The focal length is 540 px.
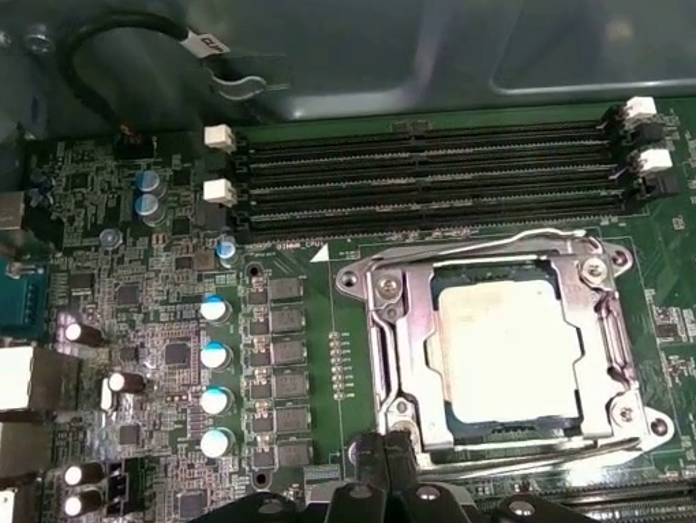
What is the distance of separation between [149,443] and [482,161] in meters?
0.15

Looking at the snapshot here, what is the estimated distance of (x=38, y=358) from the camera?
0.15 meters

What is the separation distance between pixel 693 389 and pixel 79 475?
0.629ft

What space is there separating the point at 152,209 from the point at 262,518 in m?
0.12

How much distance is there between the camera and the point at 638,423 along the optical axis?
0.549ft

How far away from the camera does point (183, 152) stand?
19.8cm

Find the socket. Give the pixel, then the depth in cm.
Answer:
(504, 351), 17.1 cm

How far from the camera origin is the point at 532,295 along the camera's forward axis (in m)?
0.18

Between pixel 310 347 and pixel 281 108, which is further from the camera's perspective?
pixel 281 108

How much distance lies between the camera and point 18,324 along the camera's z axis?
17.1 centimetres

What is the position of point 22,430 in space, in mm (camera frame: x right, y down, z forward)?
(-92, 48, 153)

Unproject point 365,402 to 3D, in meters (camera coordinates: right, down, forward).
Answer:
(0.005, 0.045, 0.174)

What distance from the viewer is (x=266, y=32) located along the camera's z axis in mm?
161

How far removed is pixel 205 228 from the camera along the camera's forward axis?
18.9 cm

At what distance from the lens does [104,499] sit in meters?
0.16

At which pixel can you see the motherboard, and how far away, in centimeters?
(160, 321), 18.0 centimeters

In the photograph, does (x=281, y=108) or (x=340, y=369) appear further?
(x=281, y=108)

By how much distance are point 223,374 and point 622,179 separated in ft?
0.50
